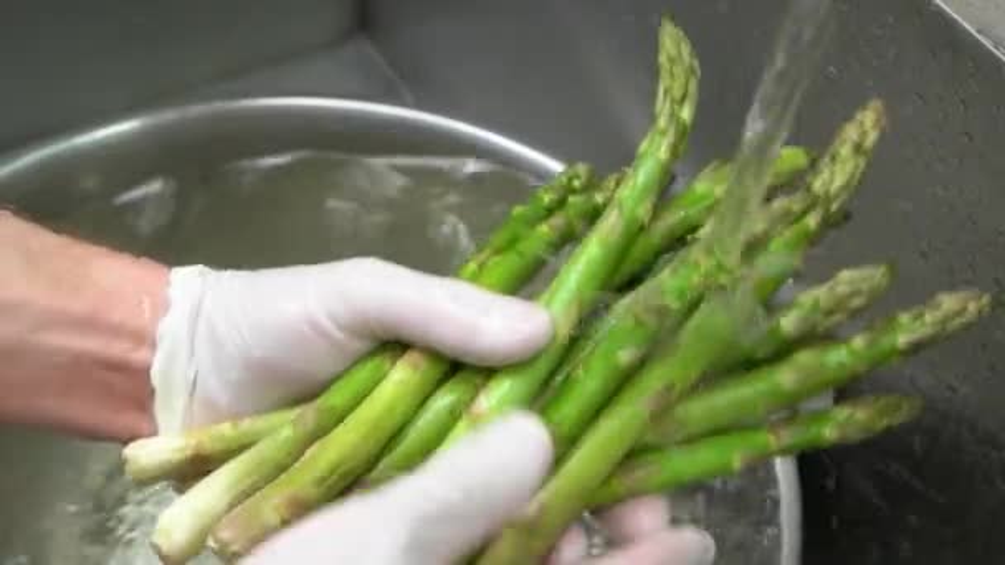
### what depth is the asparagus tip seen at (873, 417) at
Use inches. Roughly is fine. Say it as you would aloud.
Twenty-seven inches.

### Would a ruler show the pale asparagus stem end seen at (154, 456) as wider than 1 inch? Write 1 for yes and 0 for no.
0

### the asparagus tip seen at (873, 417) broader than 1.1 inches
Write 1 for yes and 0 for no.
0

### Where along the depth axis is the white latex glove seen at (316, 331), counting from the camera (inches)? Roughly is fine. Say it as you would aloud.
Twenty-seven inches.

